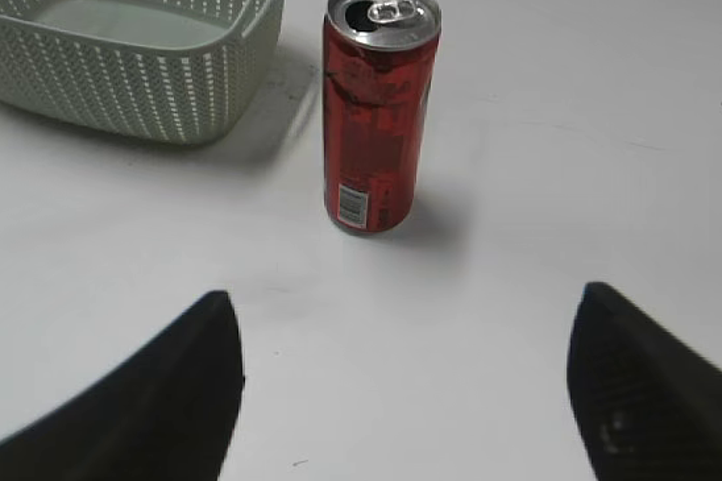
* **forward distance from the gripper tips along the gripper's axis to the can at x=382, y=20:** 20.8 centimeters
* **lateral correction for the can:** 0.9 centimeters to the left
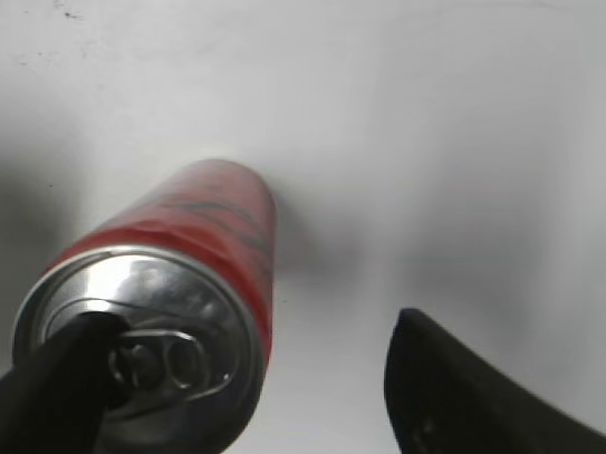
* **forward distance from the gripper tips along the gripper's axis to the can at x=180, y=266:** 0.7 centimeters
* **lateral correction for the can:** 1.5 centimeters to the left
